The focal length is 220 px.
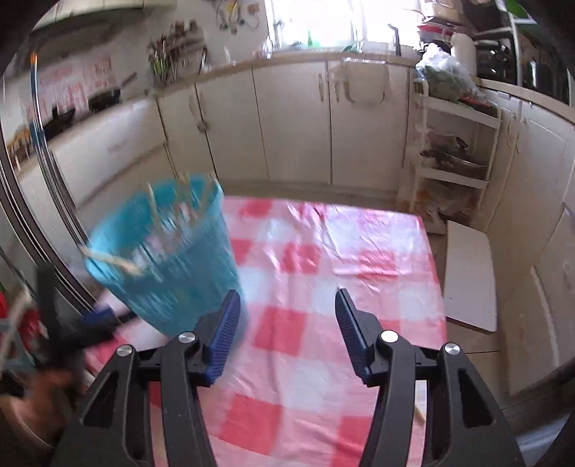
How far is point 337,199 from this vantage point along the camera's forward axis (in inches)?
46.41

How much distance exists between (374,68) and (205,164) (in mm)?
1133

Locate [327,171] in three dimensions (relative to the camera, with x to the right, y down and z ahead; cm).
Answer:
(21.0, -36.5, 111.6)

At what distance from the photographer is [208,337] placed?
7.7 centimetres

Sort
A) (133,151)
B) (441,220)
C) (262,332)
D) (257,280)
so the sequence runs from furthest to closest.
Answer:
(133,151), (441,220), (257,280), (262,332)

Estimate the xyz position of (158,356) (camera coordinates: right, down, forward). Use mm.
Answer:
(-50, 45, 65)

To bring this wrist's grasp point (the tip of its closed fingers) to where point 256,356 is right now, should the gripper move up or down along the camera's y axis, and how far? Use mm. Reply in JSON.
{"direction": "down", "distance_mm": 92}

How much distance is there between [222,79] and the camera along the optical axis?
2.924ft

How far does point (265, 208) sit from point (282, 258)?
0.137 meters

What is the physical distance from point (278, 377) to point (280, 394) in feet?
0.064

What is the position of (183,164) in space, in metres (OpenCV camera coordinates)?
(-0.720, -0.529, 1.348)

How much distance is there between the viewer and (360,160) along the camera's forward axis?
1.006 m

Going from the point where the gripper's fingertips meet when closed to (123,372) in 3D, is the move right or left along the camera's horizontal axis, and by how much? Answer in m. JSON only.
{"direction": "left", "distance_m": 0.057}

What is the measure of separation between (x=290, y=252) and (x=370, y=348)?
0.266 m

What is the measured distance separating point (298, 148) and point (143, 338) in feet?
3.518

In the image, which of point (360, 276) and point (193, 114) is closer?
point (360, 276)

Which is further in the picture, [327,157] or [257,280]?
[327,157]

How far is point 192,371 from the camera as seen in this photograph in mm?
60

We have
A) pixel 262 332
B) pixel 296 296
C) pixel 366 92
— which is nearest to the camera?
pixel 262 332

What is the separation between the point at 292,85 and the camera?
0.849 meters

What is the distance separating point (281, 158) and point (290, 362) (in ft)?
3.615

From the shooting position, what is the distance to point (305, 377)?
7.76 inches

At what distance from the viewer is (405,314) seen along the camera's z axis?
23.2 cm

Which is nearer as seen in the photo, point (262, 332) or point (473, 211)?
point (262, 332)

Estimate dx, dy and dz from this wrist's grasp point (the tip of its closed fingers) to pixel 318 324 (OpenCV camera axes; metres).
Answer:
(0.034, 0.061, 0.114)

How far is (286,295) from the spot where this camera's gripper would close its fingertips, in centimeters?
15.3

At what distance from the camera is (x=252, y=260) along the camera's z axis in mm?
331
